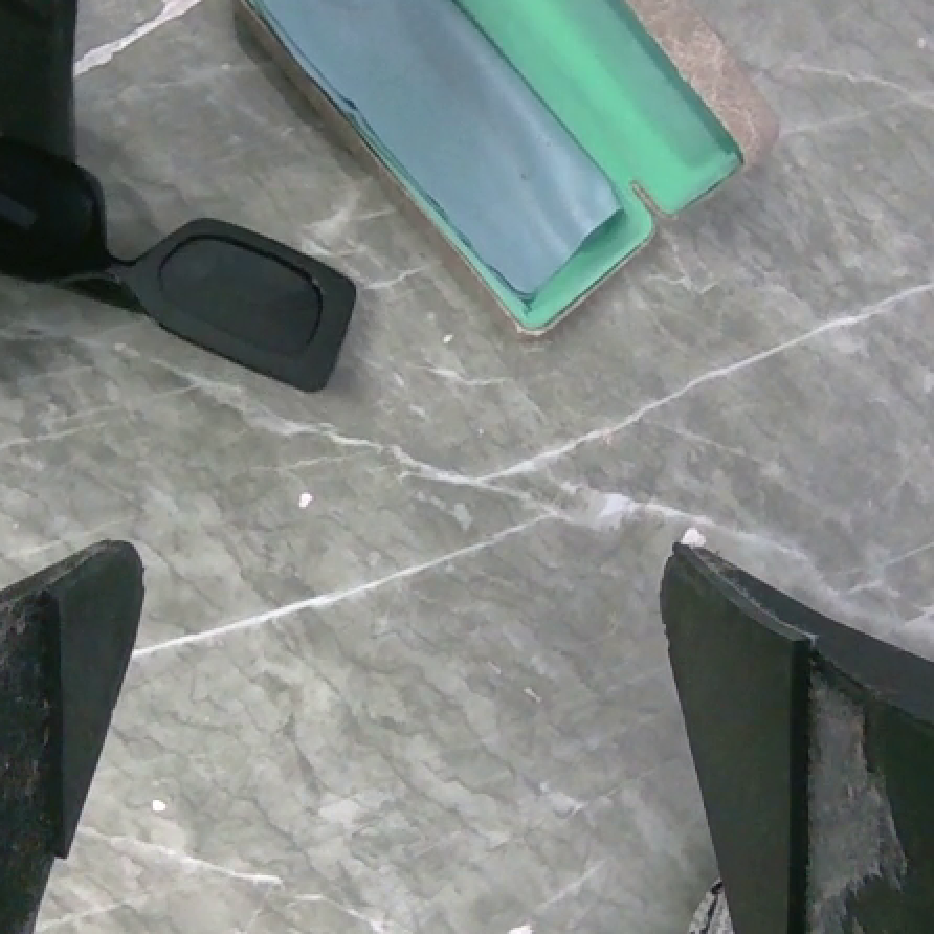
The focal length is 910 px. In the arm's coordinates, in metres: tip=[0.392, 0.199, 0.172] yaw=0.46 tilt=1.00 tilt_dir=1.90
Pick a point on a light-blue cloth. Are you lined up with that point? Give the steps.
Light-blue cloth: pixel (447, 112)
Spot straight below the gripper: (330, 561)
Error right in the picture ≈ 0.038 m
Error up in the picture ≈ 0.156 m
Picture right, in the arm's axes = (cos(yaw), sin(yaw)) = (cos(0.46), sin(0.46)) = (0.896, 0.444)
Picture up, in the arm's axes = (-sin(yaw), cos(yaw)) = (-0.444, 0.896)
Move = error right * picture right + error up * picture up = 0.038 * (0.896, 0.444) + 0.156 * (-0.444, 0.896) = (-0.035, 0.157) m
Target = tip + move = (0.392, 0.199) + (-0.035, 0.157) = (0.357, 0.356) m
Distance to move = sqrt((-0.035)^2 + 0.157^2) = 0.161 m
Lined up (within 0.02 m)? 0.161 >= 0.02, so no
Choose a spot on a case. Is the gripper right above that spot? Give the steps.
Case: pixel (587, 21)
Spot straight below the gripper: (330, 561)
Error right in the picture ≈ 0.076 m
Error up in the picture ≈ 0.169 m
Picture right, in the arm's axes = (cos(yaw), sin(yaw)) = (cos(0.46), sin(0.46)) = (0.896, 0.444)
Picture up, in the arm's axes = (-sin(yaw), cos(yaw)) = (-0.444, 0.896)
Move = error right * picture right + error up * picture up = 0.076 * (0.896, 0.444) + 0.169 * (-0.444, 0.896) = (-0.007, 0.185) m
Target = tip + move = (0.392, 0.199) + (-0.007, 0.185) = (0.385, 0.384) m
Distance to move = sqrt((-0.007)^2 + 0.185^2) = 0.185 m
Lined up (within 0.02 m)? 0.185 >= 0.02, so no
